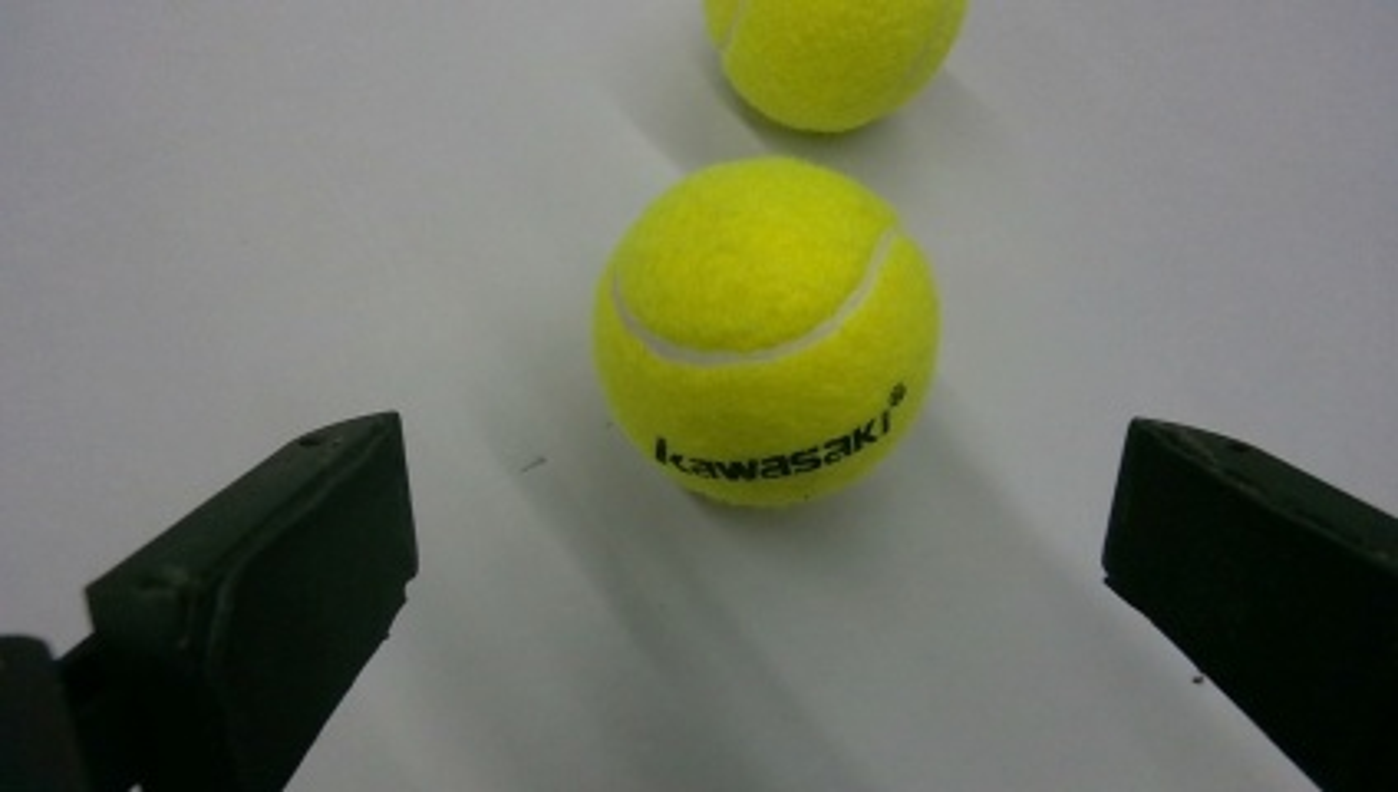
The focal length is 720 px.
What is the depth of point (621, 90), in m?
0.209
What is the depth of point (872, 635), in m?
0.157
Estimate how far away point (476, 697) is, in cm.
14.1
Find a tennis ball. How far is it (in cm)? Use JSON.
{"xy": [763, 318], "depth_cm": 11.0}
